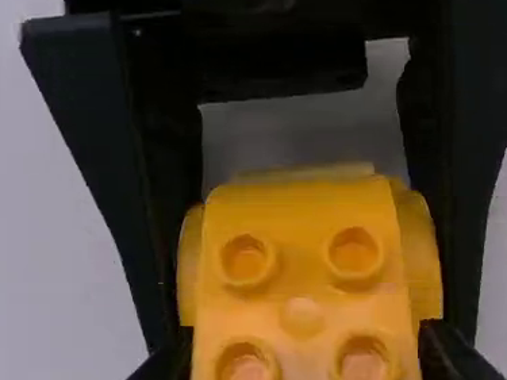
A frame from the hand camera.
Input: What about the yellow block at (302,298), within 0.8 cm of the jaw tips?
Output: no
